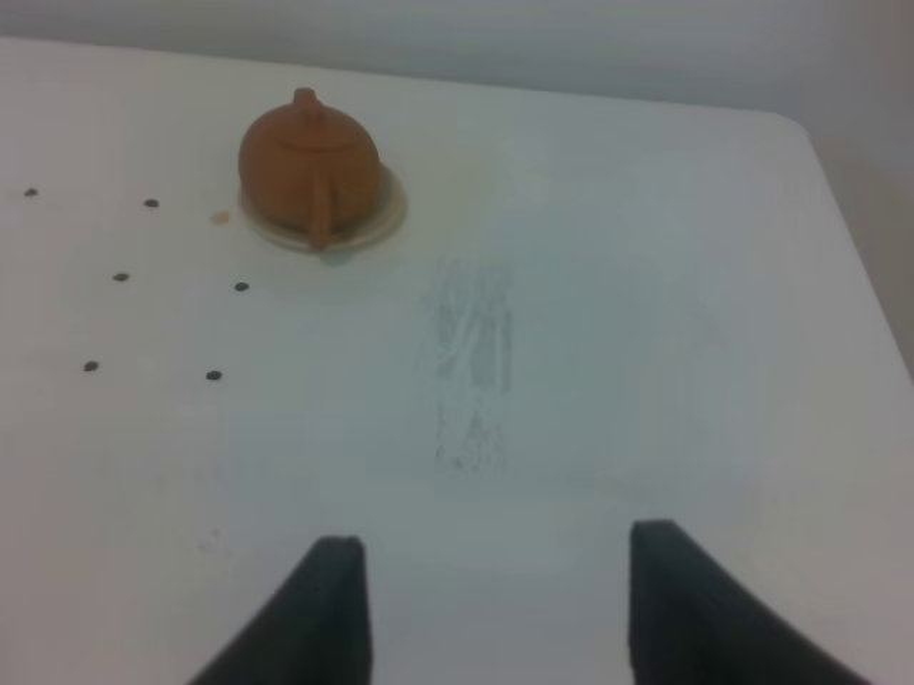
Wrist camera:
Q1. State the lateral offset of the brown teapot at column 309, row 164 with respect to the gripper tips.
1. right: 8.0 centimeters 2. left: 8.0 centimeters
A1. 2. left: 8.0 centimeters

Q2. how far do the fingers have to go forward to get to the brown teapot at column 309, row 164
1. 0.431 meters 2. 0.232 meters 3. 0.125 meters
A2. 1. 0.431 meters

